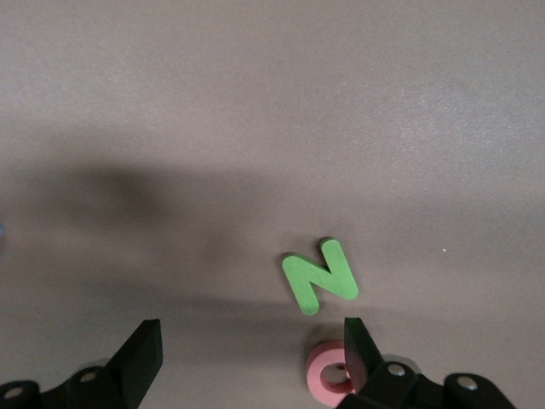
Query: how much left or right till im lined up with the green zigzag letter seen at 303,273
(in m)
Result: To line the gripper up with the green zigzag letter seen at 303,273, it needs to move 0.025 m to the right.
